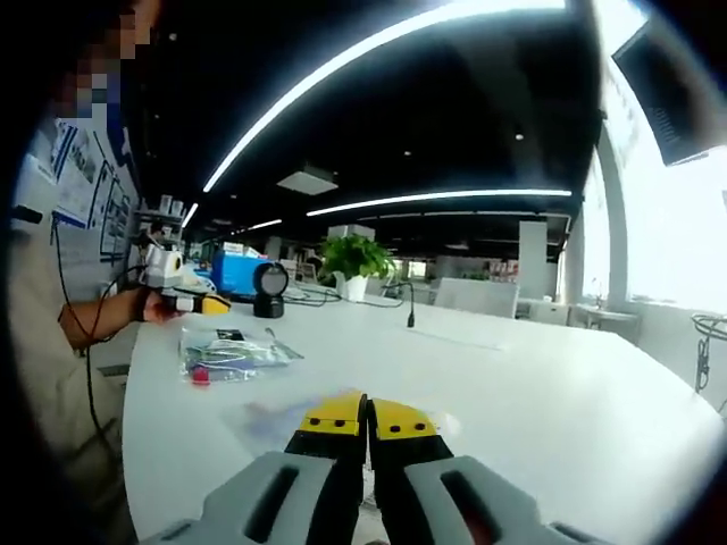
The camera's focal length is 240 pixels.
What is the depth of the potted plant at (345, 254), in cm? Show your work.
Real size ≈ 24.2 cm
Endpoints: (330, 238), (367, 277)
Apparent size = √((367 − 330)² + (277 − 238)²) = 54 px
Depth = focal length × real size ÷ apparent size = 240 × 24.2 ÷ 54 = 107.6 cm
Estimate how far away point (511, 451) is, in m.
0.133
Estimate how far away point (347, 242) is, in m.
1.061
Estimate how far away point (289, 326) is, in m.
0.486
